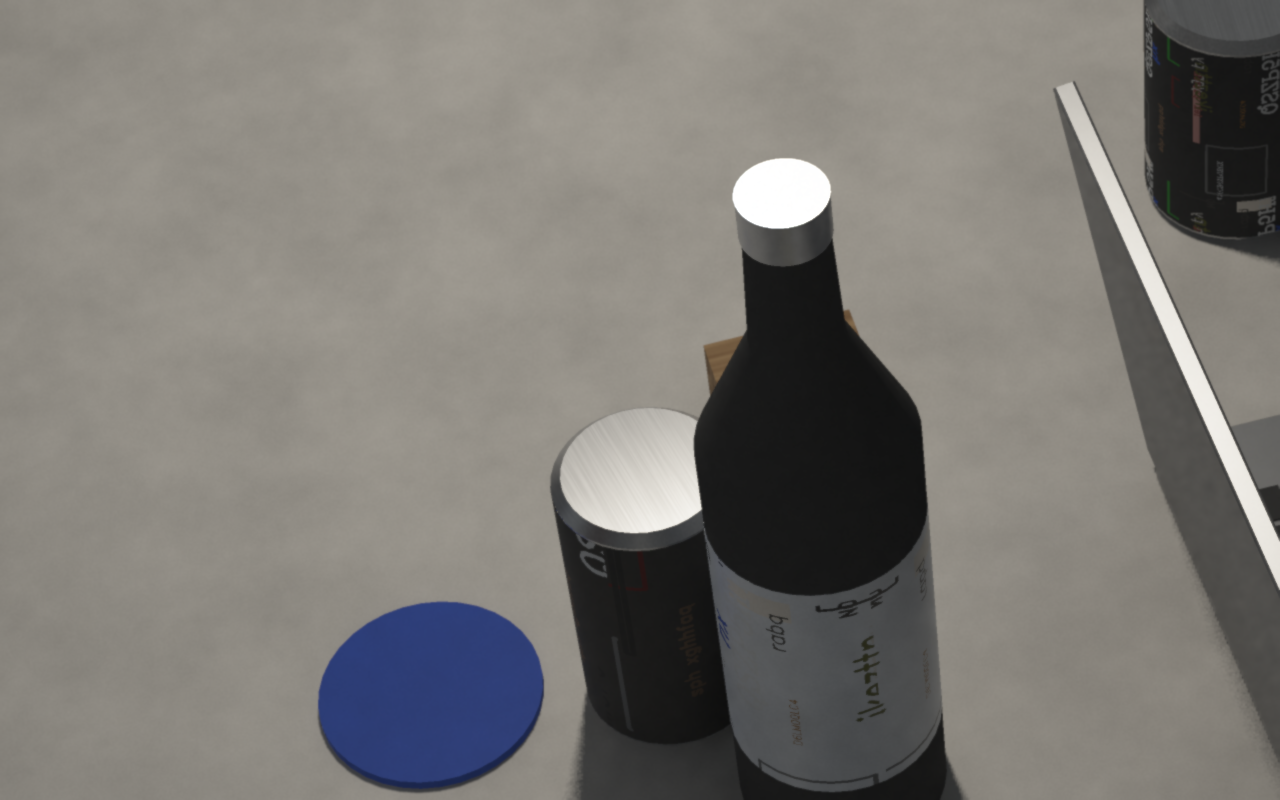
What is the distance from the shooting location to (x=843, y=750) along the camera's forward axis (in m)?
1.355

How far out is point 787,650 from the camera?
1.317m

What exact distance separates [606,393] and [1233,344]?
0.250m

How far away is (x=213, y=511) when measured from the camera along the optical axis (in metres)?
1.543

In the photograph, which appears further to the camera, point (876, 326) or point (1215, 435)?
point (876, 326)

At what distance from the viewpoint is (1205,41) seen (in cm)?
150.8

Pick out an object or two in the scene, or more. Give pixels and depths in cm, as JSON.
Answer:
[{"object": "bottle", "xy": [817, 526], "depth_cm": 126.5}, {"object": "coaster", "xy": [431, 695], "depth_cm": 146.6}]

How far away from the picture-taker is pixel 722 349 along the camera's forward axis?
152.2 centimetres

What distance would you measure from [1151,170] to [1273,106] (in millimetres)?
76

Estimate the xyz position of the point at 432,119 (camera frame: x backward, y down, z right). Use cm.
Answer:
(-168.0, -12.1, -8.9)

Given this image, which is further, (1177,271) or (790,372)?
(1177,271)

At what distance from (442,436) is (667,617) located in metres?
0.206

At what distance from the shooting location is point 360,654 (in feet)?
4.863

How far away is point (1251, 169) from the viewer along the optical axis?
5.085ft

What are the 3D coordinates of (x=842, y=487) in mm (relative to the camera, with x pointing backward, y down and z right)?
(-1260, 28, 65)

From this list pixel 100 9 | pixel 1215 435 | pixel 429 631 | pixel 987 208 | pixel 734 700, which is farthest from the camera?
pixel 100 9

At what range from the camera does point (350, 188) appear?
1.657 meters

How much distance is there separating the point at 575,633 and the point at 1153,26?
32.8 cm
